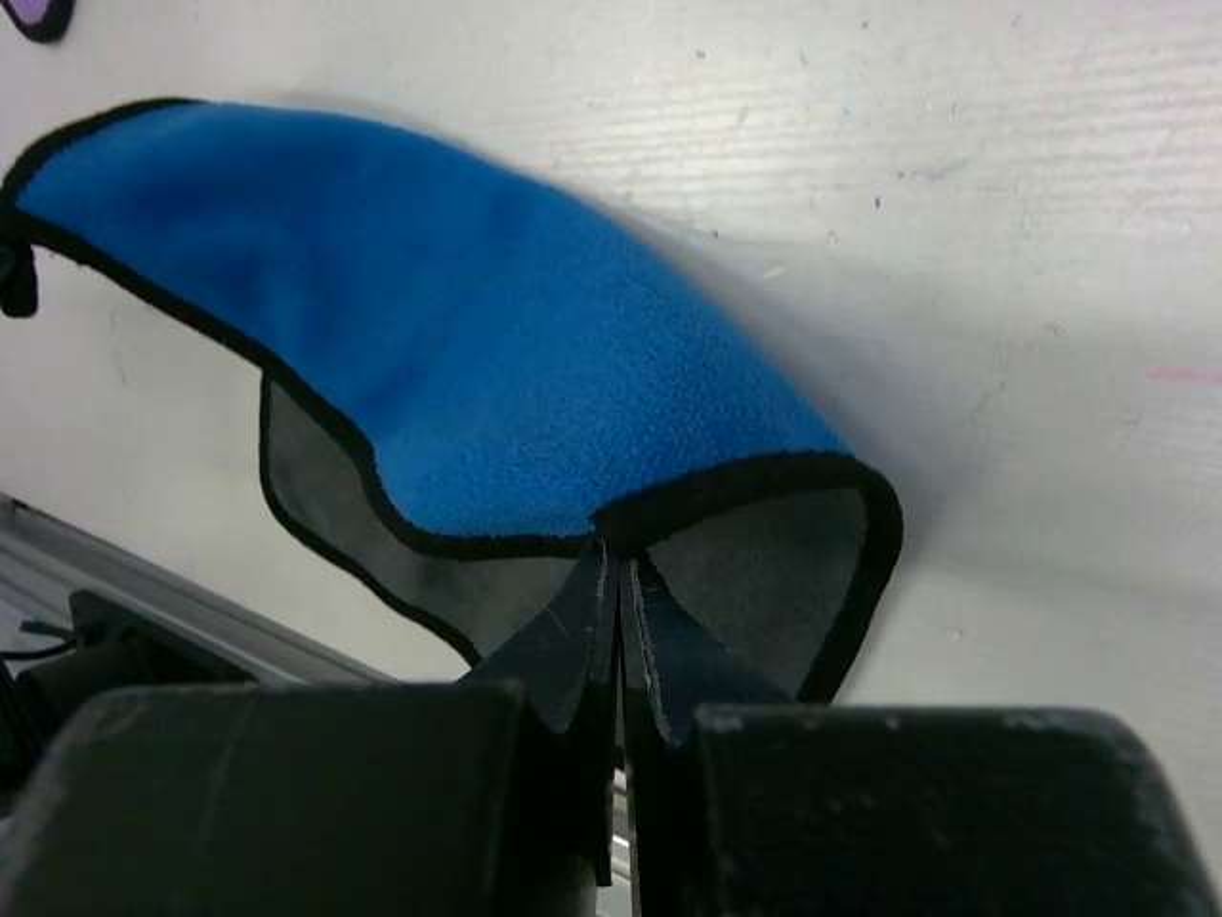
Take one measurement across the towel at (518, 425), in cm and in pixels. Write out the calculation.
Real span ≈ 29.8 cm
Opposite edges: (94, 116), (846, 663)
Span in the image = sqrt((846 - 94)^2 + (663 - 116)^2) = 930 px
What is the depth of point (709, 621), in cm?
23.7
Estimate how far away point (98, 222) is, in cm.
23.2
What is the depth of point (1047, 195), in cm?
16.9
